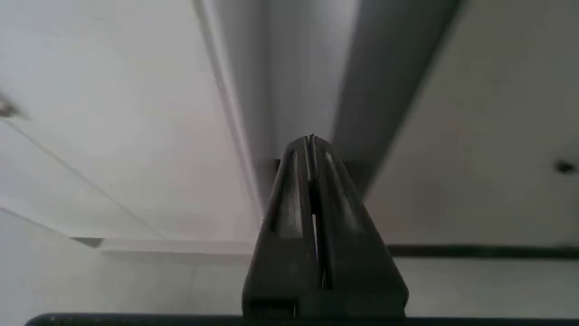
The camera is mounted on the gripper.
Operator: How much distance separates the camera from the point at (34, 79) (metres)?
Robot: 0.327
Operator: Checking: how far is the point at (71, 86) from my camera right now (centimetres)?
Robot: 33.5
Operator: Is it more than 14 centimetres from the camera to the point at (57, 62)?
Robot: Yes
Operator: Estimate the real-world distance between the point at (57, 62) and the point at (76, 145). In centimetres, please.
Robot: 17.5
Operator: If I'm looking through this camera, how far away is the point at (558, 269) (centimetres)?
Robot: 96.3
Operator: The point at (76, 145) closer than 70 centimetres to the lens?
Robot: Yes
